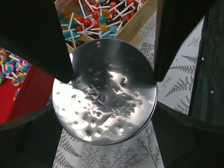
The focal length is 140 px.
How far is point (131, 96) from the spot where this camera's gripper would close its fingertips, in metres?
0.056

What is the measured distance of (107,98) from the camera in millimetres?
100

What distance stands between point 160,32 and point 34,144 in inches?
3.68

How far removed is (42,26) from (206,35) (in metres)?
0.233

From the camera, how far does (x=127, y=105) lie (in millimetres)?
96

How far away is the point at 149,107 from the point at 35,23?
0.085 m

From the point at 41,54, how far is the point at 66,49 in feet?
0.091

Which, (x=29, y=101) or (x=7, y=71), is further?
(x=7, y=71)

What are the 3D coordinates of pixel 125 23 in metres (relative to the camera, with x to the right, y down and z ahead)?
(0.027, -0.099, 0.219)

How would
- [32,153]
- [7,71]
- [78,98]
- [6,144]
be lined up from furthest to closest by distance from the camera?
[7,71]
[78,98]
[32,153]
[6,144]

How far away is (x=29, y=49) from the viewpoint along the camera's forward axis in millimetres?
70

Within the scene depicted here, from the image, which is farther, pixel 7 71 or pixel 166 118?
pixel 7 71

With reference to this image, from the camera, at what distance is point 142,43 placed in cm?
22.2

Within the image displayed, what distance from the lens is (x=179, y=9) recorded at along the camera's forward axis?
0.041 m

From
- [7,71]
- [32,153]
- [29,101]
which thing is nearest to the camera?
[32,153]

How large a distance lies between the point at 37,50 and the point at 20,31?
1.3cm

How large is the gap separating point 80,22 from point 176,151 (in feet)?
0.732

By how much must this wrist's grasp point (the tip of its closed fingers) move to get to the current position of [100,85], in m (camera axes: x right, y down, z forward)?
(-0.006, -0.018, -0.046)

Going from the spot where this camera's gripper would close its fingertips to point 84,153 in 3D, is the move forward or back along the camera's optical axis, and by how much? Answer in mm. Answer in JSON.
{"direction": "forward", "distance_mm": 46}

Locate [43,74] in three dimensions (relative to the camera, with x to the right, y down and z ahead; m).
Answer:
(-0.095, -0.015, 0.197)

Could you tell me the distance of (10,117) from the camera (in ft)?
0.542

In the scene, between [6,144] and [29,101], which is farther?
[29,101]

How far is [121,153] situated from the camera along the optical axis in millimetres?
188

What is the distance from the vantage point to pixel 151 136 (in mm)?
188

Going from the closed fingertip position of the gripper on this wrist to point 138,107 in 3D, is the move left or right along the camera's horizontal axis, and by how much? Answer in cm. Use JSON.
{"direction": "right", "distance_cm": 2.2}

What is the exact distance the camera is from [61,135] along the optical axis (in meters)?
0.207

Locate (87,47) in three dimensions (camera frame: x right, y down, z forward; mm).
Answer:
(-18, -31, 112)
